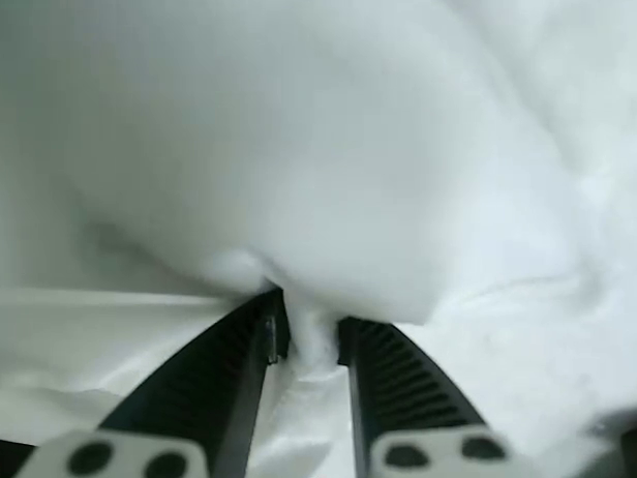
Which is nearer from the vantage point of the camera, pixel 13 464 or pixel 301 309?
pixel 301 309

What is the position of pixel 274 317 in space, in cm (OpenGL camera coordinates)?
(-1.2, -2.1, -12.4)

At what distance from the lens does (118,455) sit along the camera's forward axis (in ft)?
0.236

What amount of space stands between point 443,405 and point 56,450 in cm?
6.7

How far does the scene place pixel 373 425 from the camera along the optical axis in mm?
85

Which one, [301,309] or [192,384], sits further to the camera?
[301,309]

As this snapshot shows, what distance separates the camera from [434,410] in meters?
0.089

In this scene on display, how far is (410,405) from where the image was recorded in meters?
0.090

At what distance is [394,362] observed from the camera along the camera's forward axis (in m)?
0.103

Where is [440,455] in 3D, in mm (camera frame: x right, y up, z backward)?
(19, -34, -73)

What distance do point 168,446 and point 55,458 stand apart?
0.053 ft

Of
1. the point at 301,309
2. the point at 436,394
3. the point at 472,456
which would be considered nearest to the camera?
the point at 472,456

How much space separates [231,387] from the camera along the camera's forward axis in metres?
0.096

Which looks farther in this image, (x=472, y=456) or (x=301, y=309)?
(x=301, y=309)

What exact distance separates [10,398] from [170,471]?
18.4 cm

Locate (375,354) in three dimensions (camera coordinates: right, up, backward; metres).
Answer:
(0.013, -0.026, -0.106)

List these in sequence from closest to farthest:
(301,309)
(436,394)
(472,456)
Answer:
(472,456), (436,394), (301,309)

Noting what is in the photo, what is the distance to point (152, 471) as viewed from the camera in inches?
2.77

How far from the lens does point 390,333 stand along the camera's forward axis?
0.114m

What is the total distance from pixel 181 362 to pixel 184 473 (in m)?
0.034

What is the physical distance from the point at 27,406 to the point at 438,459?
0.212 metres

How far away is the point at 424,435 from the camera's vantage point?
0.077 meters
